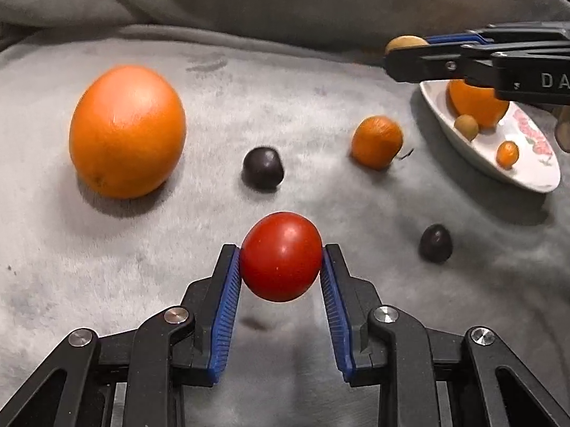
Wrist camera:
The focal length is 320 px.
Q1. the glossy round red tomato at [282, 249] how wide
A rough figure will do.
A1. 3 cm

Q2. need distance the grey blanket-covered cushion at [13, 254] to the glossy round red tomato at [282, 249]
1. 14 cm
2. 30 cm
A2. 1

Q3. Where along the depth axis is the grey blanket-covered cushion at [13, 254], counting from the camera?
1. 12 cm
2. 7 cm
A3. 1

